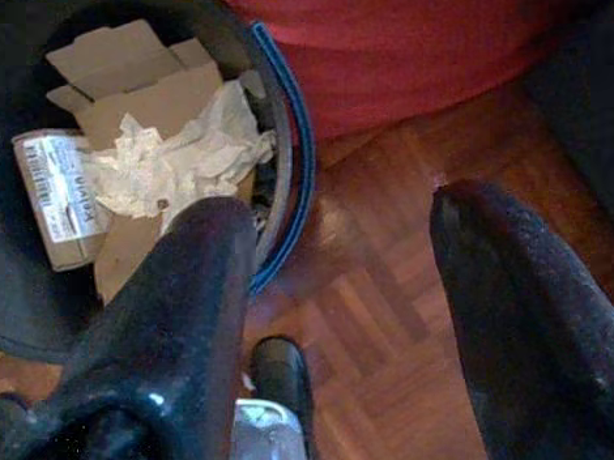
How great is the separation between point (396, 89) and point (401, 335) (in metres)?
0.287

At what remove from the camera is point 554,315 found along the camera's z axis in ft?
0.194

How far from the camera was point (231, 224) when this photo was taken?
0.086 metres

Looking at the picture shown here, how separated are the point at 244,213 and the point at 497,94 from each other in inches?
23.59

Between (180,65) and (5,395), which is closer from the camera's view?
(180,65)

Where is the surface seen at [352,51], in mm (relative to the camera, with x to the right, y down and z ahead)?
(37, -147, 434)

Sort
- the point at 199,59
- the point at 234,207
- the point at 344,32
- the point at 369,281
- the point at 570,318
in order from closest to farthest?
the point at 570,318
the point at 234,207
the point at 344,32
the point at 199,59
the point at 369,281

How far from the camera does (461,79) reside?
566mm

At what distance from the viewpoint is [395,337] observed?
62.7 centimetres

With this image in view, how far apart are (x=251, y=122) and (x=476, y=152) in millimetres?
286

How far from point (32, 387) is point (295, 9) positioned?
22.11 inches

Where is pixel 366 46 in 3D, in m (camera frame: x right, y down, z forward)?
(0.049, -0.151, 0.431)

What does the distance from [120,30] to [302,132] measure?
0.174 metres

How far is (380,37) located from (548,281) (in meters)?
0.399

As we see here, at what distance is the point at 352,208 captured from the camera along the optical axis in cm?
63.2

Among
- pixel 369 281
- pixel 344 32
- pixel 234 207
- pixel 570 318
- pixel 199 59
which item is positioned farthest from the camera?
pixel 369 281

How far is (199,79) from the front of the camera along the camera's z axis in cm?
49.1

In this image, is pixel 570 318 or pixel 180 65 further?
pixel 180 65

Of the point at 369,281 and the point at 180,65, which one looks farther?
the point at 369,281

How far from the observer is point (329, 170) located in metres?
0.633

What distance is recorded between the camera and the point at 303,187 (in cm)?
43.6

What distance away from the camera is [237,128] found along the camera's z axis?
492 millimetres

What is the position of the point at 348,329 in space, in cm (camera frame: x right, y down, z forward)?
(5.0, 12.2, 63.0)
